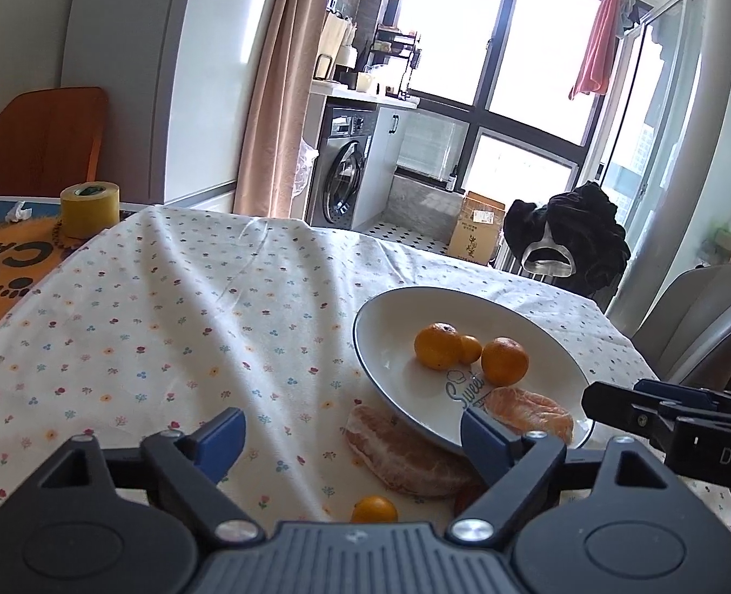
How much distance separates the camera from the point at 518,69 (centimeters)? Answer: ~230.7 centimeters
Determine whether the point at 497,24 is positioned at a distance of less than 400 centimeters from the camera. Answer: yep
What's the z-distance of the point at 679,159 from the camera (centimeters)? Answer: ~96.3 centimeters
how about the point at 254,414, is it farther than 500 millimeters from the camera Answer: nope
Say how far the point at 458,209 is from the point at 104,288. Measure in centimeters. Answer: ~272.1 centimeters
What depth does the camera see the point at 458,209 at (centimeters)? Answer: ~280.0 centimeters
